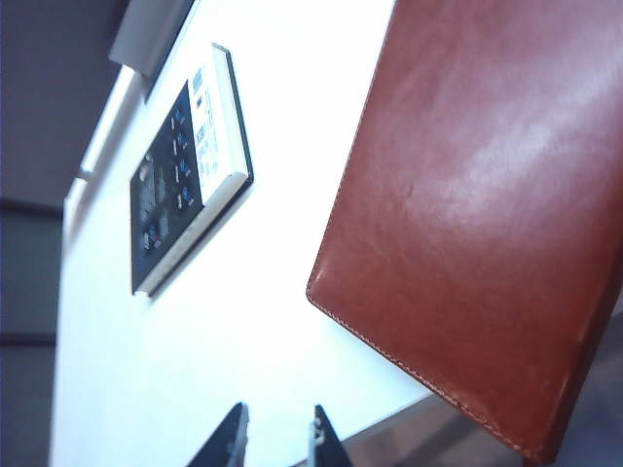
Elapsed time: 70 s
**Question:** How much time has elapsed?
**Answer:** 70 seconds

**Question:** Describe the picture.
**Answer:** A tilted wrist-camera view shows a white surface with a brown leather-like item and a thick book with a black and white cover, with dark gripper tips at the bottom edge.

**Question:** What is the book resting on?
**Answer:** The book is on the white surface.

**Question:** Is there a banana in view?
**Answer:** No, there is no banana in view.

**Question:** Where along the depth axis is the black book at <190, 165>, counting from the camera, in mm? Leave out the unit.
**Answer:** 442

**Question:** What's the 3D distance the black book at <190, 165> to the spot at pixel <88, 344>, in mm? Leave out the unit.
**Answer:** 447

